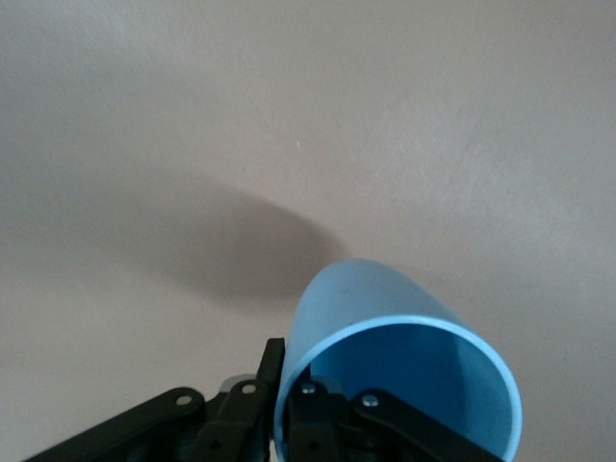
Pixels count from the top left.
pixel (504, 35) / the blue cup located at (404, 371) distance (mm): 203
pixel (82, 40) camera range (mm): 210
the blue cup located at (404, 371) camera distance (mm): 179
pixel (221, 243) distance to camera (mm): 245
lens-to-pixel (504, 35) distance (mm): 221
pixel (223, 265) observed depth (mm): 249
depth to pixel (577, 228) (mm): 254
